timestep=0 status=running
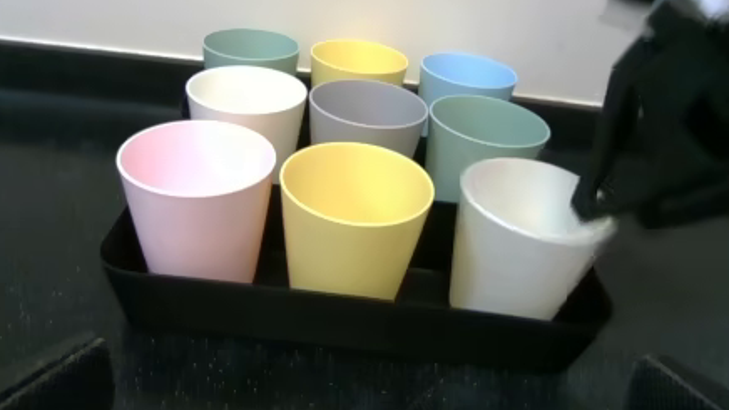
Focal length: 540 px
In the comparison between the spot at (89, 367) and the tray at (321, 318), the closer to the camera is the spot at (89, 367).
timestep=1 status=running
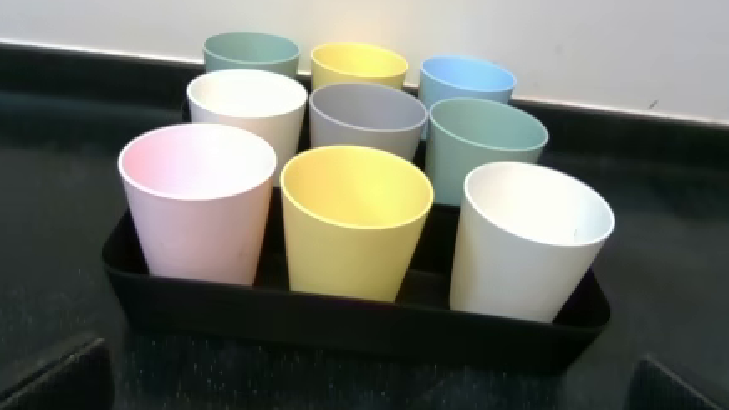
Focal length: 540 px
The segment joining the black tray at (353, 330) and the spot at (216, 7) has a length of 33.2 cm.
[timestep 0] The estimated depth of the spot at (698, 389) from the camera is 7.9 cm.
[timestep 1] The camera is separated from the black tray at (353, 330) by 28.7 cm.
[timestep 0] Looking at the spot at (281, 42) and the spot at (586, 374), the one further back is the spot at (281, 42).
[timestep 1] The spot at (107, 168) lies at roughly 41.7 cm from the camera.
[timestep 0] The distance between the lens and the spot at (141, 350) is 27.7 cm.
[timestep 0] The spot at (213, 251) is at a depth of 26.4 cm.
